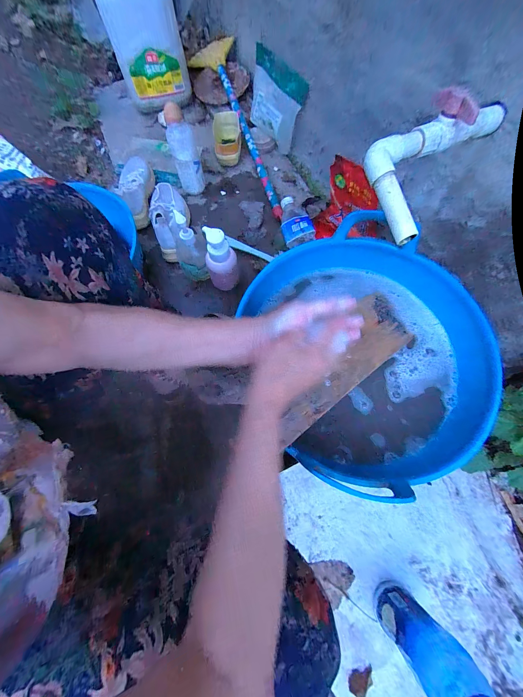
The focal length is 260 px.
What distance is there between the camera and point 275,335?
278 mm

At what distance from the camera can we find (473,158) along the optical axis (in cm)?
38.2

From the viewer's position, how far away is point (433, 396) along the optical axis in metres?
0.432

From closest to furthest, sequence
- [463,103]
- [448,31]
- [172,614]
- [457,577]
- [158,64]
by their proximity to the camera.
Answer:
[172,614] < [463,103] < [448,31] < [457,577] < [158,64]

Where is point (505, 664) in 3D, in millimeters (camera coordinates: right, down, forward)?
(402, 520, 421)

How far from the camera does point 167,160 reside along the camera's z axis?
0.804 m

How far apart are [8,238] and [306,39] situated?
819mm

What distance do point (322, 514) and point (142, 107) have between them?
4.214 feet

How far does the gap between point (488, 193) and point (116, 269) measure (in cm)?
52.5

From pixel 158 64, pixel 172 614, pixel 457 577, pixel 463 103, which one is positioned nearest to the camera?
pixel 172 614

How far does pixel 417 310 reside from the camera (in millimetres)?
486

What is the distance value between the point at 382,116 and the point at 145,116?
805 mm

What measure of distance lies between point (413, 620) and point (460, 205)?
0.625m

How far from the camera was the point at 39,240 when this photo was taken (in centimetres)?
24.0

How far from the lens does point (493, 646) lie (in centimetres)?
42.8

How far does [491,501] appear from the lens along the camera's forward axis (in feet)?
1.625

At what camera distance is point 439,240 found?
458 mm

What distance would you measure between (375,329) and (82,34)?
1.696m

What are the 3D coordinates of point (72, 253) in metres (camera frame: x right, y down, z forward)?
(-0.187, -0.094, 0.254)

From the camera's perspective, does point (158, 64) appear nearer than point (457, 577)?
No

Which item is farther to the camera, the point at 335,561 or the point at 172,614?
the point at 335,561

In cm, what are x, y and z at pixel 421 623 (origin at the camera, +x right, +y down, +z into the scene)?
(22.0, 38.0, 35.4)

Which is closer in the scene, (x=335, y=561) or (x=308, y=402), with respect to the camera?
(x=308, y=402)
